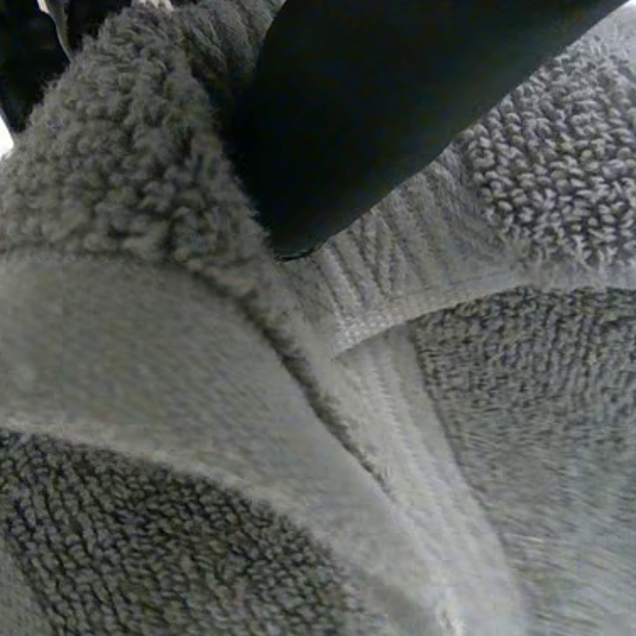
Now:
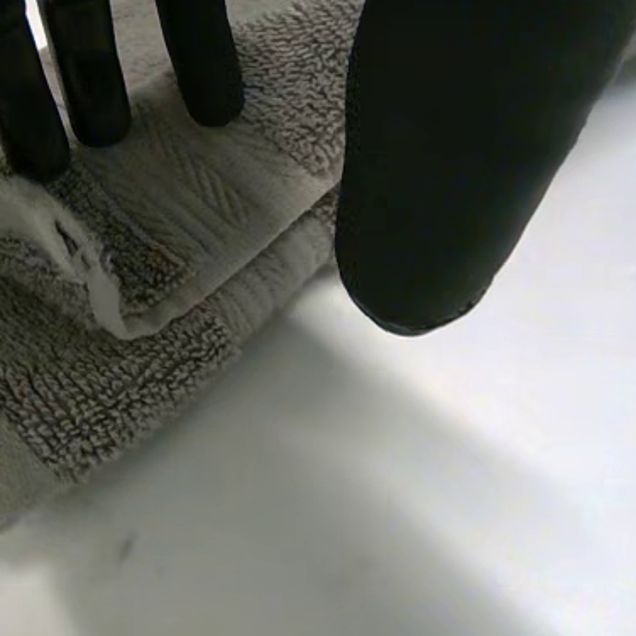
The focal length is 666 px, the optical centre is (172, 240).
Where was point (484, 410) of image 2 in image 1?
out of view
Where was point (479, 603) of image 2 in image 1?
out of view
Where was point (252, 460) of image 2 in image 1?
out of view
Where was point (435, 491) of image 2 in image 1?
out of view
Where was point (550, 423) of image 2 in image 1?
out of view
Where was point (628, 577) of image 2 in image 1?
out of view
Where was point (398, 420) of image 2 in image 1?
out of view
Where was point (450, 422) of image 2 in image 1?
out of view
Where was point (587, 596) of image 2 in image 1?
out of view
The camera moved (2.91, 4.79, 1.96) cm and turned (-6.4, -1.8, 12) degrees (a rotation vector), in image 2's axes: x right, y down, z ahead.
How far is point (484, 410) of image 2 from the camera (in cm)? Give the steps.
In image 1: out of view, so can't triangulate
Estimated depth ≈ 15.0 cm
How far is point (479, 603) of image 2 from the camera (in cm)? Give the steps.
In image 1: out of view, so can't triangulate
Estimated depth ≈ 12.4 cm
